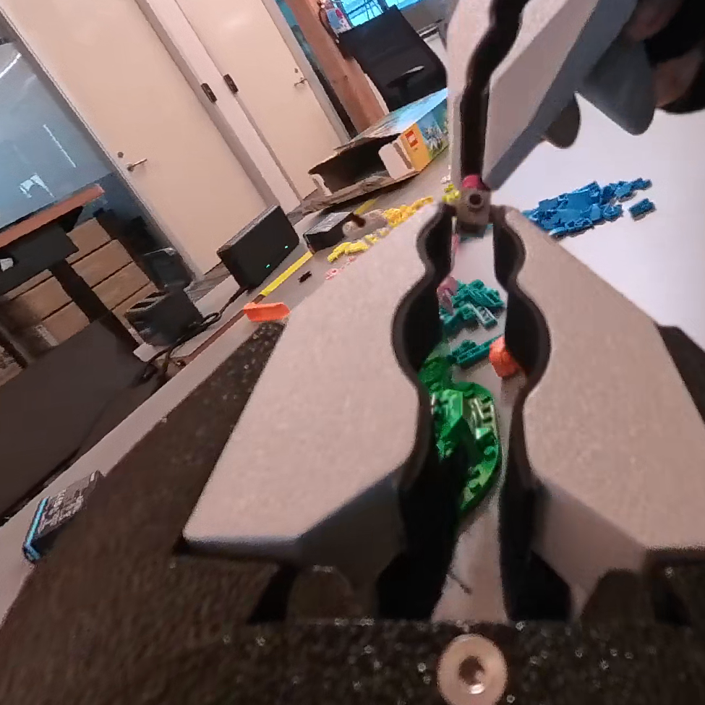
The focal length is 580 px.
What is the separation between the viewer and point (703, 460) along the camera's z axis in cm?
6.8

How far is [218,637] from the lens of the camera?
0.064m

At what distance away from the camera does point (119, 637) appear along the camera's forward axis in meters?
0.066

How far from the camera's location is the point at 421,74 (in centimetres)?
261.8

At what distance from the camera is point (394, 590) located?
231 mm

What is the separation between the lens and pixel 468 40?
0.511ft

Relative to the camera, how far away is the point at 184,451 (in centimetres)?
8.2

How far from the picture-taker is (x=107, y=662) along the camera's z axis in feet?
0.211

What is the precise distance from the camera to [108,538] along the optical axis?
7.4cm
